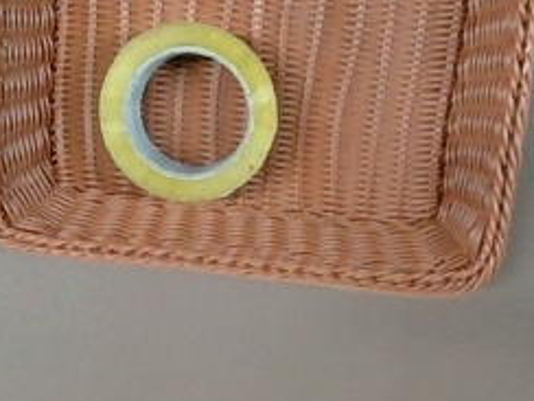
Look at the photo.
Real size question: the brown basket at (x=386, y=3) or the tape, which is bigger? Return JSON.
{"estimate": "brown basket"}

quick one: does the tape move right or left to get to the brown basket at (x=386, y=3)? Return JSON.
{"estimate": "right"}

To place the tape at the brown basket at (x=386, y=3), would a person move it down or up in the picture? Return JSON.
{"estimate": "up"}

